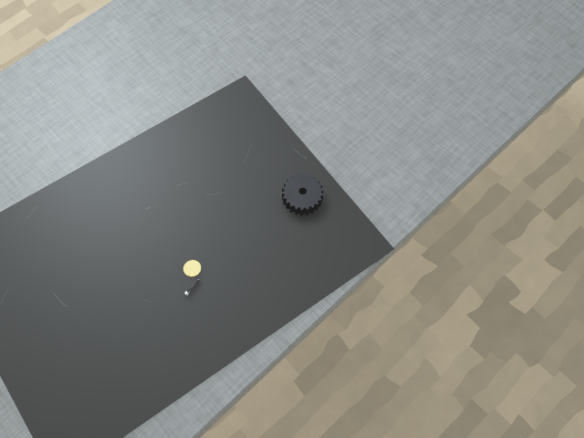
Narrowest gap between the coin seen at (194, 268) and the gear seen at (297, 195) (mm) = 138
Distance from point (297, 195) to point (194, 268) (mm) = 165
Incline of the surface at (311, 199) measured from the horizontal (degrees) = 1
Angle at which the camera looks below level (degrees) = 64
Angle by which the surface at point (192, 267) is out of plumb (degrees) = 90
